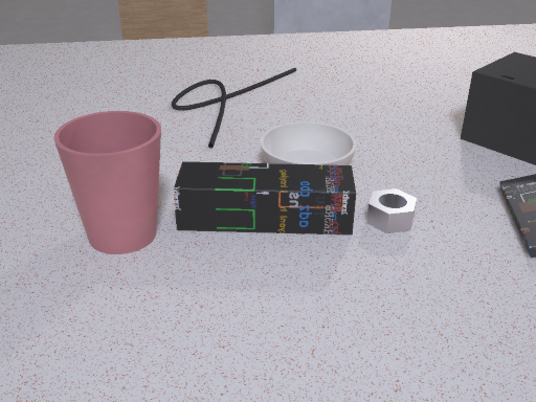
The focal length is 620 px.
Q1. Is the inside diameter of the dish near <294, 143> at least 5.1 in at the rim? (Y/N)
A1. N

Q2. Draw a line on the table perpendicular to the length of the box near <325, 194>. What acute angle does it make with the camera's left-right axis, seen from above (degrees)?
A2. 88

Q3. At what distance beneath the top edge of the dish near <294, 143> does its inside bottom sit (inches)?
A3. 0.9

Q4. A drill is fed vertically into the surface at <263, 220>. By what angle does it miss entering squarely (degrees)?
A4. 90

